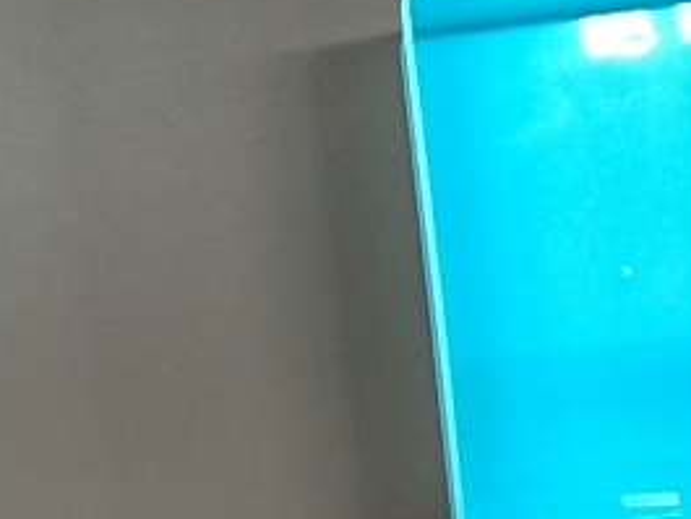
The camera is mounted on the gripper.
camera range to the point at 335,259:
57.1 cm
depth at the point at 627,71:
57.5 cm
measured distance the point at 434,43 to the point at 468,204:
9.0 cm
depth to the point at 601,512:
58.6 cm
